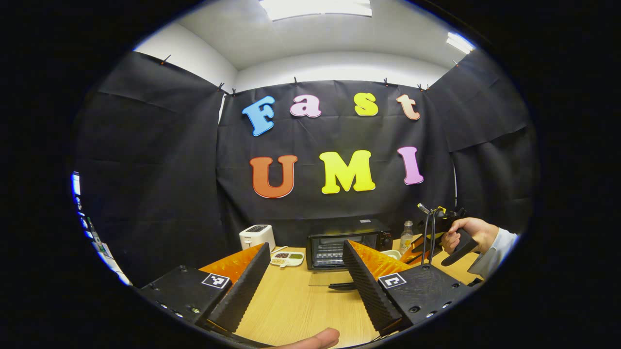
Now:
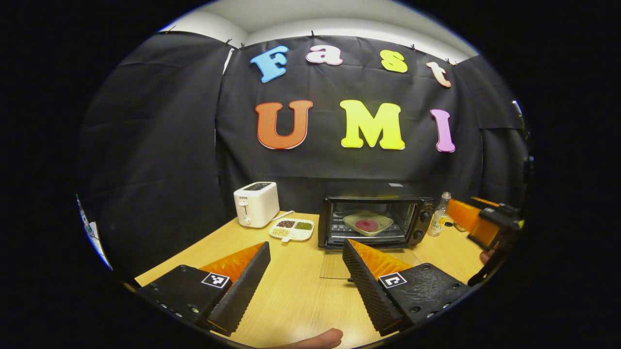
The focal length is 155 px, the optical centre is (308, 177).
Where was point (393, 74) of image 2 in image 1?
[364, 119]
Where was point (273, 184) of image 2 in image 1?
[269, 226]
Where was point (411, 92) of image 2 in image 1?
[381, 135]
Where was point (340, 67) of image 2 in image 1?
[319, 119]
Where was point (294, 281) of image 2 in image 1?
[292, 293]
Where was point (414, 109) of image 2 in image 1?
[383, 151]
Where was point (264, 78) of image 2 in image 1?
[255, 132]
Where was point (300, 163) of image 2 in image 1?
[289, 207]
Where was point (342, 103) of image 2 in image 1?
[321, 156]
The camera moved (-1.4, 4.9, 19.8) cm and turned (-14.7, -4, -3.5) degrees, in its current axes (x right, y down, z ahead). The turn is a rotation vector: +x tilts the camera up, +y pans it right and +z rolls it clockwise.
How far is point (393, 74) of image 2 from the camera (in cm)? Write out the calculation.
Same point in image 1: (364, 119)
Lens distortion: too large to triangulate
Depth ~ 67.5 cm
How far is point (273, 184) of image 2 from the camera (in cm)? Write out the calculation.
Same point in image 1: (269, 226)
Lens distortion: too large to triangulate
Depth ~ 69.4 cm
